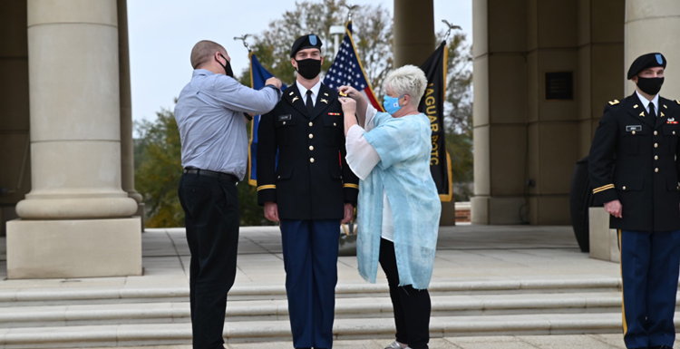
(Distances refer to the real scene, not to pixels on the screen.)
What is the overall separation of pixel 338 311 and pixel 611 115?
112 inches

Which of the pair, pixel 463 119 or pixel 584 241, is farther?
pixel 463 119

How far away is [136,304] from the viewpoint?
6883mm

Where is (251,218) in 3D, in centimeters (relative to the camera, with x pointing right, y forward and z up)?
(-410, 3553, -206)

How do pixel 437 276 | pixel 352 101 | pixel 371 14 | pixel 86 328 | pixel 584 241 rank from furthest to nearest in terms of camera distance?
pixel 371 14
pixel 584 241
pixel 437 276
pixel 86 328
pixel 352 101

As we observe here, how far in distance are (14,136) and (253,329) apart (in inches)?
409

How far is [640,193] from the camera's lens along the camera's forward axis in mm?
5207

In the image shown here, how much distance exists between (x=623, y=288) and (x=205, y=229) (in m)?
2.89

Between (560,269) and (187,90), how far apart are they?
197 inches

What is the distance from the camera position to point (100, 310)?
21.7 feet

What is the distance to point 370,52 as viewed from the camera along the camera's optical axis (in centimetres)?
3475

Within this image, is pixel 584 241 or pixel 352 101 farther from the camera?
pixel 584 241

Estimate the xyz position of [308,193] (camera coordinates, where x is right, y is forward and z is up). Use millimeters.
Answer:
(-203, 4961, -123)

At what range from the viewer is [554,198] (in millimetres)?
16859

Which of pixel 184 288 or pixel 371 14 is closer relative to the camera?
pixel 184 288

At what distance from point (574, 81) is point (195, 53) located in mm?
13376

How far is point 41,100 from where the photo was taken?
27.3ft

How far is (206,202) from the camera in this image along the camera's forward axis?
4.85m

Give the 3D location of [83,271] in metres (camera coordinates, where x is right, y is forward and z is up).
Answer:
(-2.71, 8.11, -1.03)

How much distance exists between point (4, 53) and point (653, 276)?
1321cm

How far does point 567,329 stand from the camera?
21.4 ft

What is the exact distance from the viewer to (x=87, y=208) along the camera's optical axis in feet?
26.8

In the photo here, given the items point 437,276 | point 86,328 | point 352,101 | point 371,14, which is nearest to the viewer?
point 352,101
